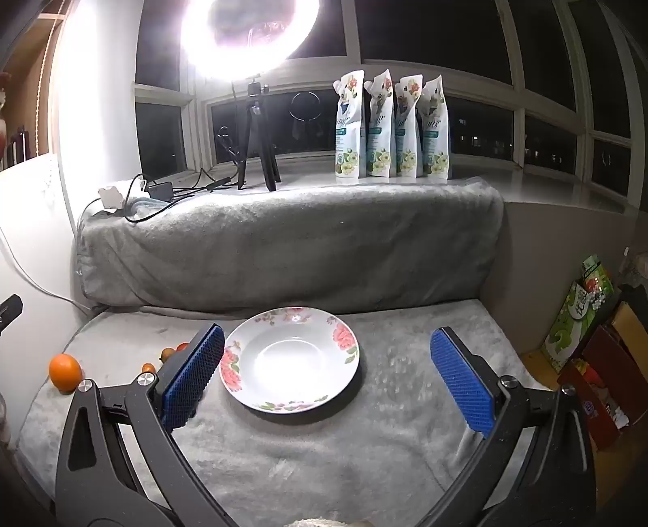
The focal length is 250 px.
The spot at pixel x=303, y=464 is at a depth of 182 millimetres.
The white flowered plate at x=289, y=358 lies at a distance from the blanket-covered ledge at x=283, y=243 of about 158 millimetres.
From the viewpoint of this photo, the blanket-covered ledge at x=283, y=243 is 340 millimetres away.
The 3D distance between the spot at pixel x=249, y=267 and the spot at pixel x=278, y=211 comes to 93 millimetres.
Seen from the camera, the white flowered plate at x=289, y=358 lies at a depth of 314 millimetres.
